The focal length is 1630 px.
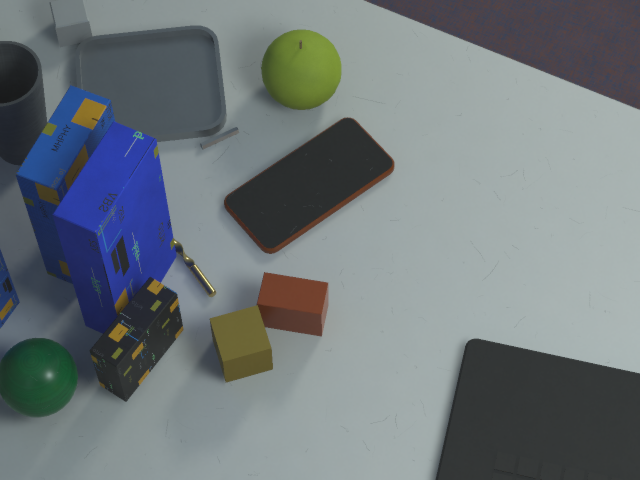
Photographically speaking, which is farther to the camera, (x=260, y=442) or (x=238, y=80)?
(x=238, y=80)

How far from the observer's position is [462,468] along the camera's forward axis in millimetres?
1348

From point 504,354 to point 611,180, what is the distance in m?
0.212

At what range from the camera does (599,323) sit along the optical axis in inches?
56.13

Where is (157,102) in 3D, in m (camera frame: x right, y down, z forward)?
(-0.153, -0.130, 1.539)

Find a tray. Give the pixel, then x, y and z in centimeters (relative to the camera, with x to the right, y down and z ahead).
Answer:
(157, 80), at (-15.4, -15.1, 155.2)

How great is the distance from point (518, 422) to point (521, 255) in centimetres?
16.7

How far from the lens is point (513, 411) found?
137.3cm

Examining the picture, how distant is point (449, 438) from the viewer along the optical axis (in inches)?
53.59

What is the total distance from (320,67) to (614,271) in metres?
0.322

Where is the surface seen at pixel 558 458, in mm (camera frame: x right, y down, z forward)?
(197, 181, 1352)

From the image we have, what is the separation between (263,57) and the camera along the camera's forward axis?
1513 millimetres

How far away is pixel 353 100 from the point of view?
1542mm

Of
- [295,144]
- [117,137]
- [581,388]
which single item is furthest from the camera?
[295,144]

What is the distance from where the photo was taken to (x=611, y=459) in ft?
4.432

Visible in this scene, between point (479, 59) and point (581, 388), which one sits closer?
point (581, 388)

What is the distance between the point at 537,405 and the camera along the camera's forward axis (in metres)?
1.375
